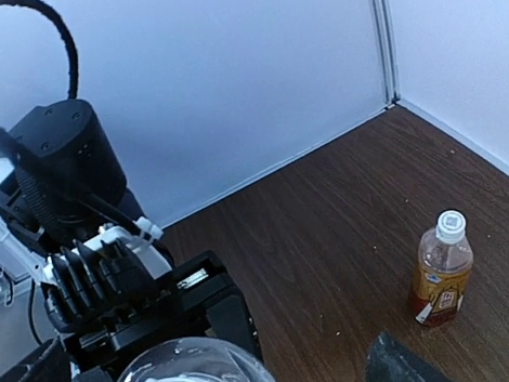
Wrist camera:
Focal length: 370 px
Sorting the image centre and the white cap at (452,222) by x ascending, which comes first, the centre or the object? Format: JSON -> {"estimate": "the centre"}
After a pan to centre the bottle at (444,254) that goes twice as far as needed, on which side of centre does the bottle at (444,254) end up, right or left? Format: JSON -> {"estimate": "left"}
